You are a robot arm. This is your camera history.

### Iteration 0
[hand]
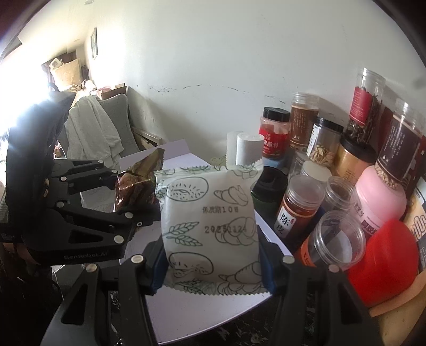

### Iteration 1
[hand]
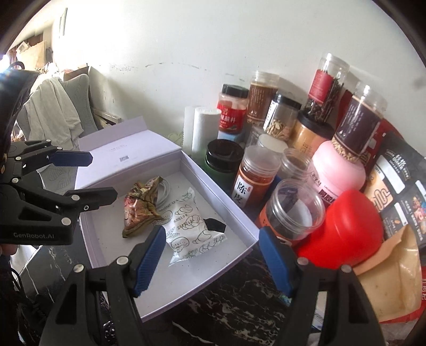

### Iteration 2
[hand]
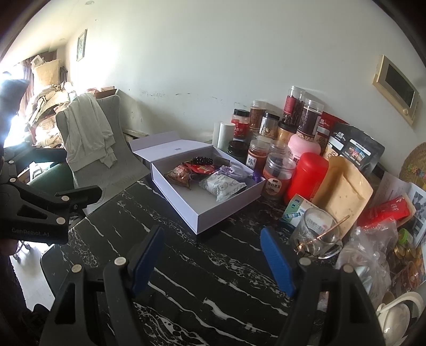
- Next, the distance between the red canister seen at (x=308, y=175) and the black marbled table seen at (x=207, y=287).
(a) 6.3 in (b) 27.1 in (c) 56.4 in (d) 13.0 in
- (d) 13.0 in
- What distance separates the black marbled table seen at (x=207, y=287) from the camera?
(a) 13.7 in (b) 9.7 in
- (b) 9.7 in
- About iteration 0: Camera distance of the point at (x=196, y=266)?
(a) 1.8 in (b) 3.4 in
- (b) 3.4 in
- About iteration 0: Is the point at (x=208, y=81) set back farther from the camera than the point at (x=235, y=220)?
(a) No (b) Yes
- (b) Yes
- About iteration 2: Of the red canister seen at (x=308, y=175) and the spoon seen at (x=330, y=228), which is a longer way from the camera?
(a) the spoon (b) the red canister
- (b) the red canister
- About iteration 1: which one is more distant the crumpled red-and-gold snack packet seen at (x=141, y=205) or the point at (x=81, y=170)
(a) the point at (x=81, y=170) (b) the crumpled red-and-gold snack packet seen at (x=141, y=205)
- (a) the point at (x=81, y=170)
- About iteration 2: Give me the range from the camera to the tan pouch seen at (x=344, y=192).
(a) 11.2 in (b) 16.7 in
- (a) 11.2 in
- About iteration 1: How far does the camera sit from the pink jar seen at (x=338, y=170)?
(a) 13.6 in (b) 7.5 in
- (b) 7.5 in
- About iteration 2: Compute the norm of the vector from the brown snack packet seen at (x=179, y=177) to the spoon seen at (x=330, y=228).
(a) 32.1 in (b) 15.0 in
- (b) 15.0 in
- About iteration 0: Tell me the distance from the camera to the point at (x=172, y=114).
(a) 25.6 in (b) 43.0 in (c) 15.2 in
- (a) 25.6 in
